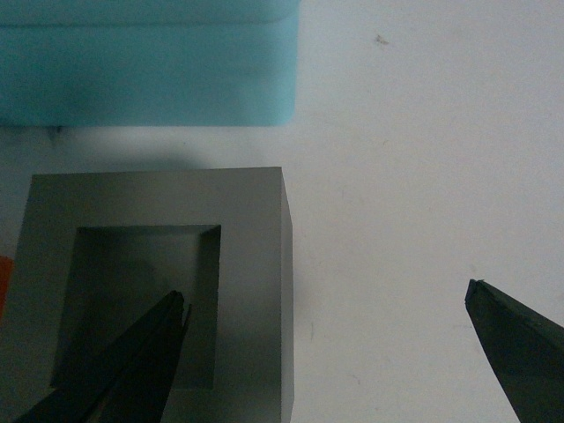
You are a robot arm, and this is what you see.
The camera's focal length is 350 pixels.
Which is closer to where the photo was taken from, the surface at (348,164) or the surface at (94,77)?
The surface at (94,77).
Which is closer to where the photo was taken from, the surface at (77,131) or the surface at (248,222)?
The surface at (248,222).
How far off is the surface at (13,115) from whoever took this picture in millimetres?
About 204 millimetres.
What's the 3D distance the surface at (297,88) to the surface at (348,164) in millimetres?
About 60 millimetres.
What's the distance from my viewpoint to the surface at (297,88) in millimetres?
About 221 millimetres.
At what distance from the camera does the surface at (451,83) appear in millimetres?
About 215 millimetres.
